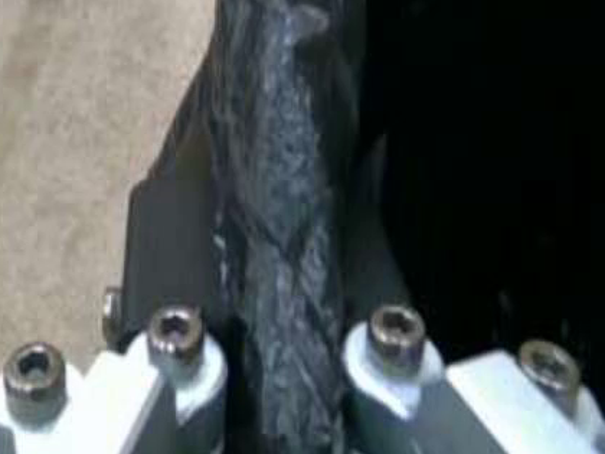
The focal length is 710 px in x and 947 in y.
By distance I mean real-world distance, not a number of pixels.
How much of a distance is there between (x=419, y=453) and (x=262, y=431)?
19 millimetres

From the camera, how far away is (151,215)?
0.351 feet

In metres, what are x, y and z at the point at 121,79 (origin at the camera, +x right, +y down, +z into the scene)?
(-0.178, -0.108, 0.673)

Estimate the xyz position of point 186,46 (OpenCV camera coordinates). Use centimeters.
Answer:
(-11.7, -13.6, 69.5)

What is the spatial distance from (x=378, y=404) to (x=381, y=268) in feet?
0.067

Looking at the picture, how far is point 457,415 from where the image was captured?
8.3 cm

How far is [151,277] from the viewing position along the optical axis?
9.9 cm

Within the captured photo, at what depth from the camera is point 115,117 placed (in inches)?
25.29

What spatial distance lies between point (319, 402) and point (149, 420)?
21 mm

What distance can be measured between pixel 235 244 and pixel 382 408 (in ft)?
0.084

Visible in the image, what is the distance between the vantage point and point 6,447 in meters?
0.079

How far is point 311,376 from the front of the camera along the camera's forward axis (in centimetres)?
8.9

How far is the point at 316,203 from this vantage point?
9.8 cm

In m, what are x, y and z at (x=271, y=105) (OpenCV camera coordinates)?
(-0.005, -0.013, 0.101)

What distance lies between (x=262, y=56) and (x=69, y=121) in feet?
1.908

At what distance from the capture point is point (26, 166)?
2.007ft

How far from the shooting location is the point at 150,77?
26.50 inches
